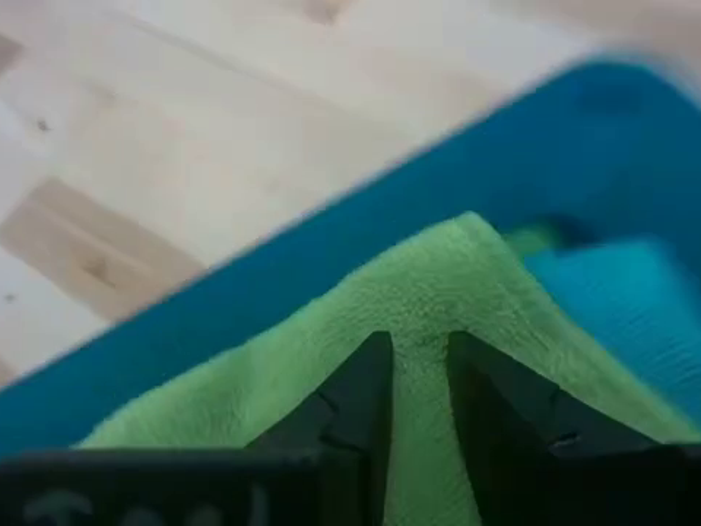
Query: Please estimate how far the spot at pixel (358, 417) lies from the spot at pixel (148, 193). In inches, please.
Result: 7.3 inches
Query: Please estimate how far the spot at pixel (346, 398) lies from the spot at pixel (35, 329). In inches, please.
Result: 7.2 inches
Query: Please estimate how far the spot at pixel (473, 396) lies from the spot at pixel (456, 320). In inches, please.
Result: 1.2 inches
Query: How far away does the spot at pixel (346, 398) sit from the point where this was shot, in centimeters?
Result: 7.1 centimeters
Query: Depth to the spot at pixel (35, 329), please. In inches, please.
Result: 7.9 inches
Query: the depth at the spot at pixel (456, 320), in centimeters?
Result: 11.1 centimeters
